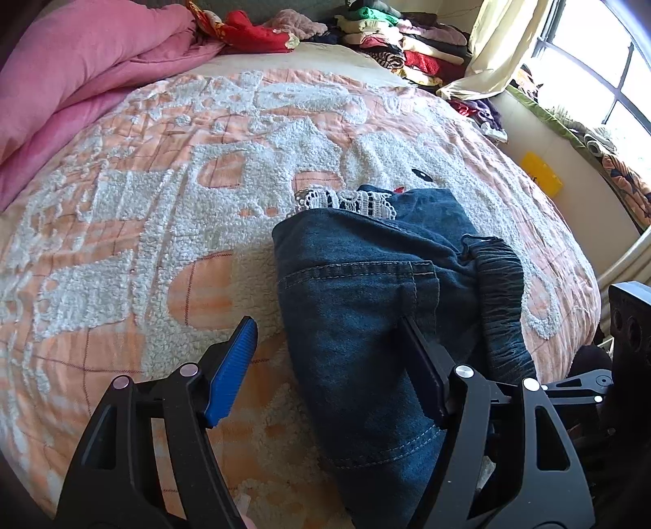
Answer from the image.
Estimate, in the real 3D scene, the distance from the spot at pixel (198, 143) to the spot at pixel (434, 127). [inches] Digits only.

17.0

How much greater is the camera distance to the spot at pixel (434, 127) than to the spot at pixel (170, 103), in inches? Digits only.

5.5

Say the depth of the spot at pixel (475, 390). [inches] Digits only.

2.4

How much farther from the camera is the spot at pixel (198, 143) than the spot at pixel (442, 272), in inches? Digits only.

4.1

Distance between the spot at pixel (442, 272) and the spot at pixel (418, 134) please
[inches] Digits only.

13.6

I'd like the distance from the camera to the spot at pixel (299, 475). [inches] Digits only.

3.9

From where this photo was taken, how far away is the spot at pixel (418, 134), in inches? Digits only.

14.6

